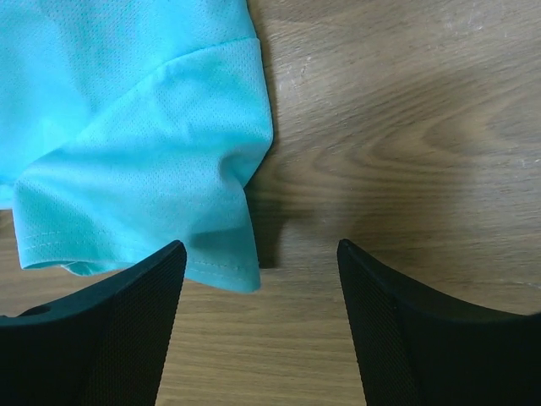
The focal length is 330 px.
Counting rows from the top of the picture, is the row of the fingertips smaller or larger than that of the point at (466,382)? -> Smaller
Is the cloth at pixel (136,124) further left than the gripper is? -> Yep
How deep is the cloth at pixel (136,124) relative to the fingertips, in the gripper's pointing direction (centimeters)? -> Around 5.6 cm
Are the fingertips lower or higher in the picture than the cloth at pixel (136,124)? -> Lower
